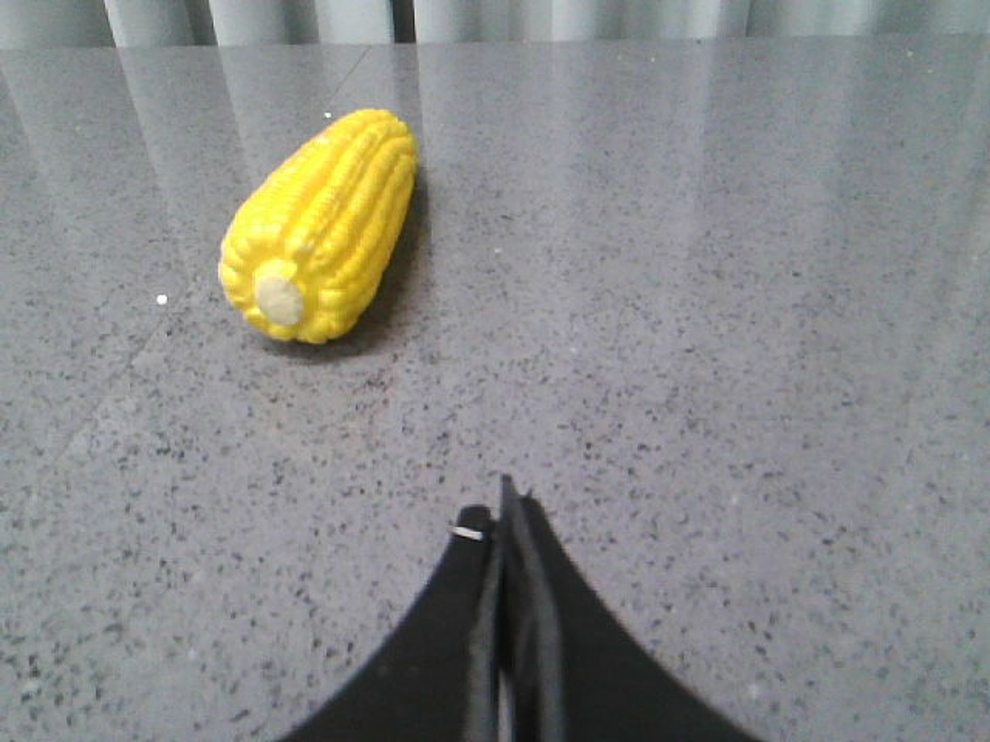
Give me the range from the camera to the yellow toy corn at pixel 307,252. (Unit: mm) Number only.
231

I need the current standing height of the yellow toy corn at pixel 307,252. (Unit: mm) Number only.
49

